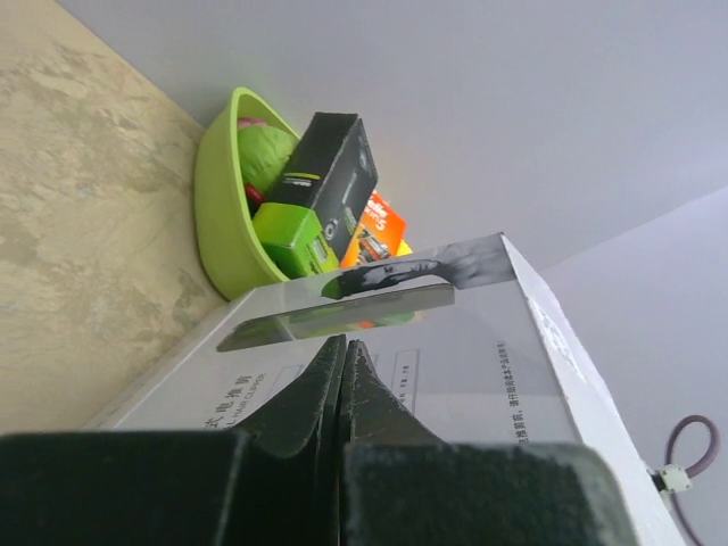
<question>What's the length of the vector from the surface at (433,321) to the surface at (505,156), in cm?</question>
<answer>I'd say 56.5 cm.</answer>
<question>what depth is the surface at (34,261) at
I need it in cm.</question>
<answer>The camera is 27.9 cm from the surface at (34,261).</answer>
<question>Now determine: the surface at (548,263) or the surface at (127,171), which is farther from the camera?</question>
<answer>Probably the surface at (548,263).</answer>
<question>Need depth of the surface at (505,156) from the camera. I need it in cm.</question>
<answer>71.7 cm from the camera.</answer>
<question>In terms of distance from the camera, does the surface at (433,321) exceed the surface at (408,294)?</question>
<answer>no</answer>
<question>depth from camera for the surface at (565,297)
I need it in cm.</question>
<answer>Approximately 103.1 cm.</answer>
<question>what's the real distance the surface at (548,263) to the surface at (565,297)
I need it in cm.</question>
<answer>Close to 9.0 cm.</answer>
